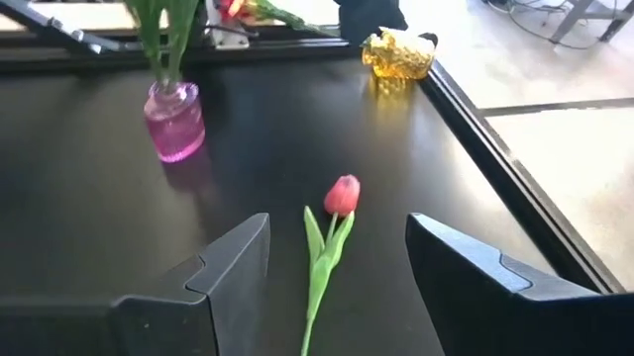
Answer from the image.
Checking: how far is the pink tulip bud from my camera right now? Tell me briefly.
I'd estimate 339 mm.
